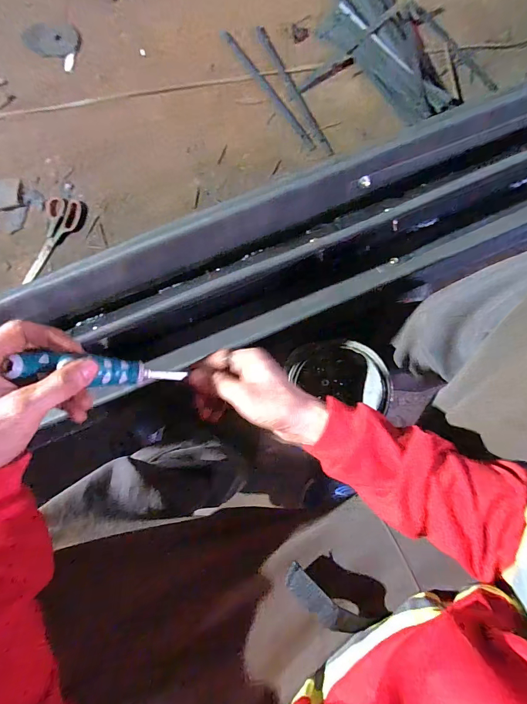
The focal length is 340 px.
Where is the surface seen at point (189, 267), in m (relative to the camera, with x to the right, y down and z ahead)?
(-0.102, -0.117, 0.467)

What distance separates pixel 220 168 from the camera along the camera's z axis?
74.4 centimetres

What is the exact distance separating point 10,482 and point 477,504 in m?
0.353

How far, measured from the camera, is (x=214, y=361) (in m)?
0.332

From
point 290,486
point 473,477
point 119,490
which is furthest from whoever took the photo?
point 290,486

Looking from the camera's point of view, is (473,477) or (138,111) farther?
(138,111)

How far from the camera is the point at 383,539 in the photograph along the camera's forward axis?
0.344m

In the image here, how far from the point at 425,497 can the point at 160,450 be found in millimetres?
406

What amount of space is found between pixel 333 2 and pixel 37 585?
3.625 feet

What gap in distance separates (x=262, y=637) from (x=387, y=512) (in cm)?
16.0

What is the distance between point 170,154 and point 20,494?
2.411ft

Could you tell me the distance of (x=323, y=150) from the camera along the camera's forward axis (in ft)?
2.421

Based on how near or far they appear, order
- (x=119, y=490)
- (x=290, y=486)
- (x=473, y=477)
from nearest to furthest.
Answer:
(x=473, y=477), (x=119, y=490), (x=290, y=486)

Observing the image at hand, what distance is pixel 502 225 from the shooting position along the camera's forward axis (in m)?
0.469

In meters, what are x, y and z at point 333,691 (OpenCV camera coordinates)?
(0.056, 0.276, 0.274)

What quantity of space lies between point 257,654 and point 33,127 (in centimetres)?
99.7

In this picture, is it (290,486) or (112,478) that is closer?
(112,478)

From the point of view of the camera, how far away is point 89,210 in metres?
0.739

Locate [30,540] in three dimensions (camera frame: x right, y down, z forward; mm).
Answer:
(-178, 144, 258)

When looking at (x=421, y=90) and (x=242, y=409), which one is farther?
(x=421, y=90)

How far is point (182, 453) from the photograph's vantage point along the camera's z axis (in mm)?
558

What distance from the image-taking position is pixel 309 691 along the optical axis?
283 mm

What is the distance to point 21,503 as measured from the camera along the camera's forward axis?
255mm
